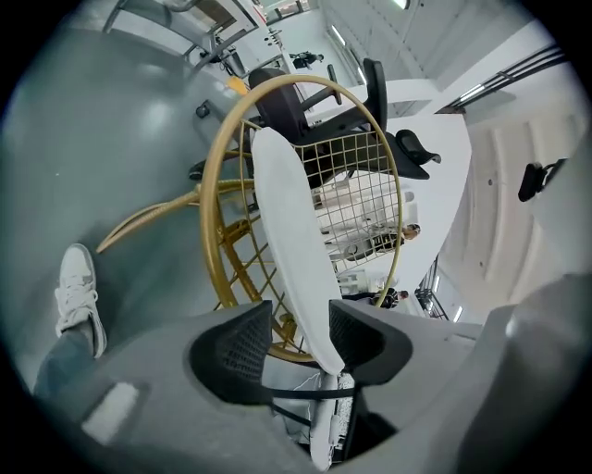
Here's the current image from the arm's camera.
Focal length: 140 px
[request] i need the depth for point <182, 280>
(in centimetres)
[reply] Looks like 39.1 centimetres.
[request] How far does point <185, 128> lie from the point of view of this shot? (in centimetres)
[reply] Close to 43.1 centimetres.
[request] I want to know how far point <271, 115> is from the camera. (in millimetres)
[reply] 347 millimetres or so.
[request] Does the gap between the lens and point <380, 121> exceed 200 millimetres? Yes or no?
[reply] Yes.
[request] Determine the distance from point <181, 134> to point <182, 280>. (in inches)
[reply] About 23.5 inches.
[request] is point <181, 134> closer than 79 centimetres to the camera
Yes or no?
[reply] Yes.
